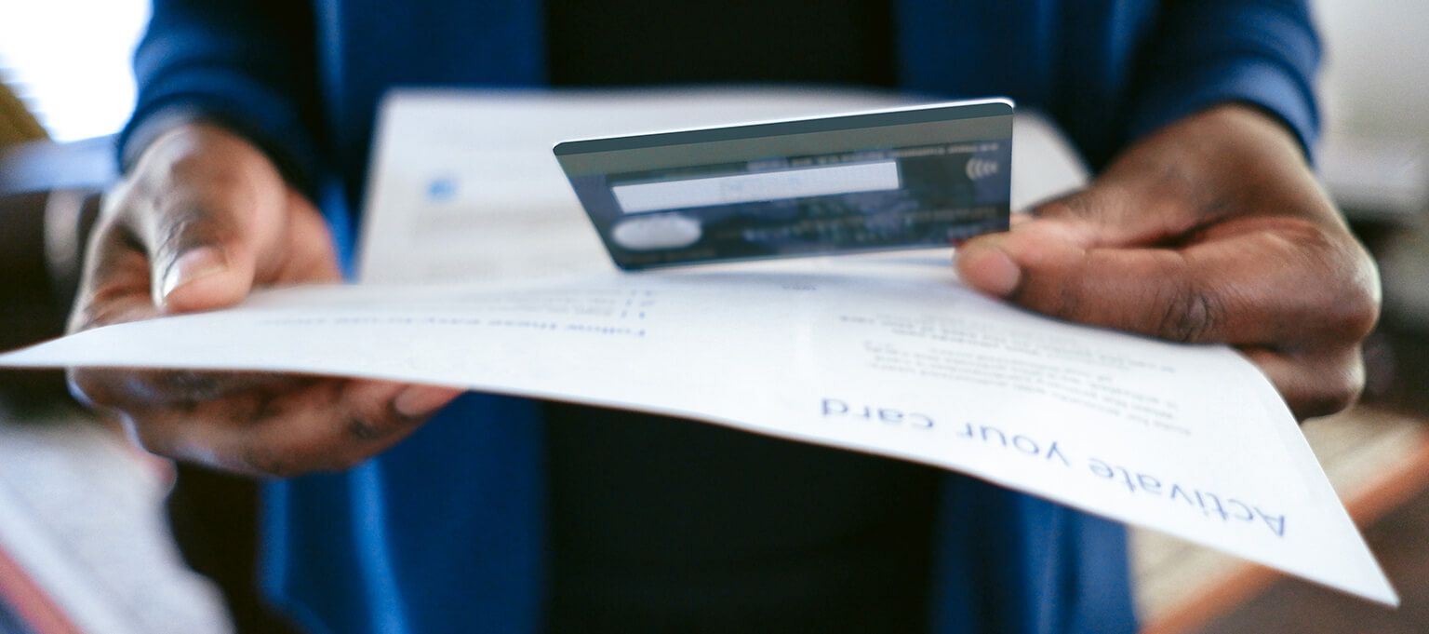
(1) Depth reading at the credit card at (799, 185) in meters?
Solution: 0.171
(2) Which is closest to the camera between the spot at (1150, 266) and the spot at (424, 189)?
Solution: spot at (1150, 266)
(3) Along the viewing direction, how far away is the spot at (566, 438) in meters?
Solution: 0.254
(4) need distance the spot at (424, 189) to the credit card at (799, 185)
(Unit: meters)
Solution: 0.119
